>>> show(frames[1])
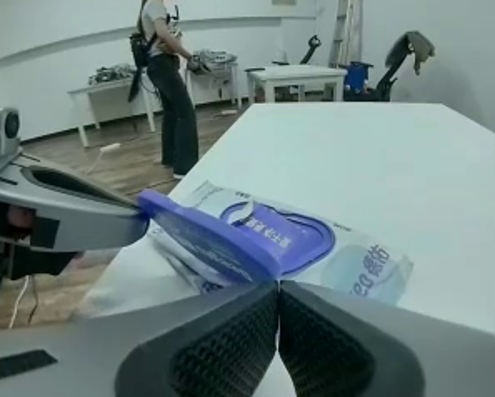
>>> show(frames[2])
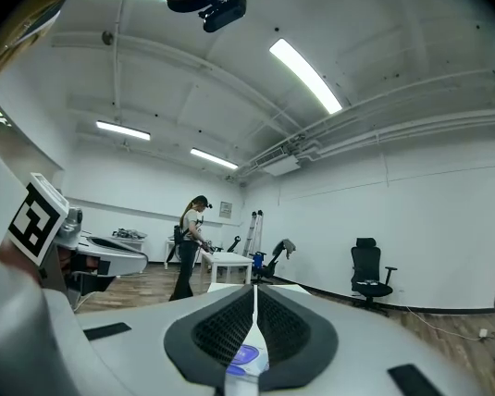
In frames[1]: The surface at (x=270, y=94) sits 1.5 m from the camera.
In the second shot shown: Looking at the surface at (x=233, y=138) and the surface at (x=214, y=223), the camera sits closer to the surface at (x=233, y=138).
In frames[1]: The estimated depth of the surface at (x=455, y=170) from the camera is 0.3 m.
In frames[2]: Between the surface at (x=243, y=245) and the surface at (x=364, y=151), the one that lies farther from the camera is the surface at (x=243, y=245).
